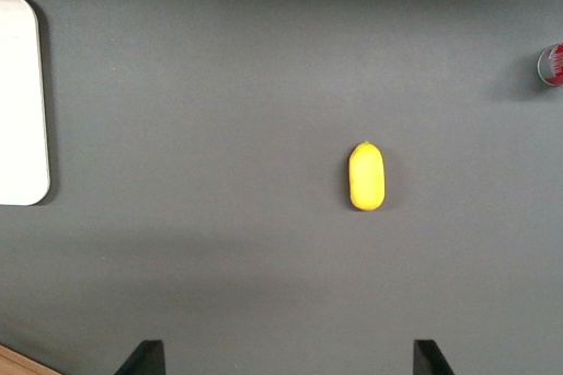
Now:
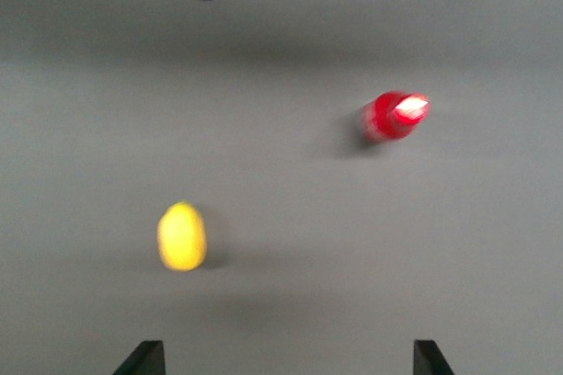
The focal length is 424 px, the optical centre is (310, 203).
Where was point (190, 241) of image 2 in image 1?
[381, 179]
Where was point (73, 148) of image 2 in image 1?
[255, 88]
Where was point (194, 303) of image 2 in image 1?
[366, 243]
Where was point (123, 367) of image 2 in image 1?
on the gripper
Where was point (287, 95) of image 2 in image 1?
[470, 36]
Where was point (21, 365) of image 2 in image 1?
[194, 304]
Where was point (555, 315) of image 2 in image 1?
out of view
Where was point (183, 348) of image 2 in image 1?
[352, 287]
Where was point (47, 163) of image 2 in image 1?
[228, 103]
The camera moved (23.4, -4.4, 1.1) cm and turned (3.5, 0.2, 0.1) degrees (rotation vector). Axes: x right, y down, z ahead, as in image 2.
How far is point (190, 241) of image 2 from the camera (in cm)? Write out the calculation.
In image 1: (381, 179)
Lens distortion: small
With the camera's turn undone = (381, 179) rotated by (-3.5, -0.2, -0.1) degrees = (379, 205)
Parallax in x = 379 − 190 = 189 px
Pixels from centre = 379 − 310 = 69 px
Depth = (focal length × move right − pixels from centre × move ahead) ÷ parallax = (424 × 23.4 − 69 × 1.1) ÷ 189 = (9921.6 − 75.9) ÷ 189 = 9845.7 ÷ 189 = 52.1 cm
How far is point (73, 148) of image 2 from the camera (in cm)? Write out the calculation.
In image 1: (255, 88)
Lens distortion: small
With the camera's turn undone = (255, 88) rotated by (-3.5, -0.2, -0.1) degrees = (254, 115)
Parallax in x = 254 − 73 = 181 px
Pixels from centre = 254 − 310 = -56 px
Depth = (focal length × move right − pixels from centre × move ahead) ÷ parallax = (424 × 23.4 − (-56) × 1.1) ÷ 181 = (9921.6 − (-61.6)) ÷ 181 = 9983.2 ÷ 181 = 55.2 cm
